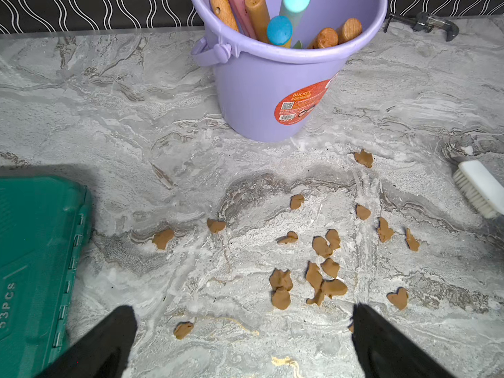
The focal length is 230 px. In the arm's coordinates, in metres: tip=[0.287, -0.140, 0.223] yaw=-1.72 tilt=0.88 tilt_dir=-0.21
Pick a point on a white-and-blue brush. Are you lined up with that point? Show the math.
White-and-blue brush: pixel (493, 201)
Where the gripper would land if it went straight down: (235, 304)
Gap right in the picture ≈ 0.365 m
Gap up in the picture ≈ 0.122 m
Picture right, in the arm's axes = (cos(yaw), sin(yaw)) = (cos(-1.72), sin(-1.72)) = (-0.149, -0.989)
Picture up, in the arm's axes = (-sin(yaw), cos(yaw)) = (0.989, -0.149)
Move = gap right * picture right + gap up * picture up = 0.365 * (-0.149, -0.989) + 0.122 * (0.989, -0.149) = (0.066, -0.379) m
Goal = tip + move = (0.287, -0.140) + (0.066, -0.379) = (0.353, -0.519) m
Distance to move = sqrt(0.066^2 + (-0.379)^2) = 0.385 m
Lined up (within 0.02 m)? 0.385 >= 0.02, so no
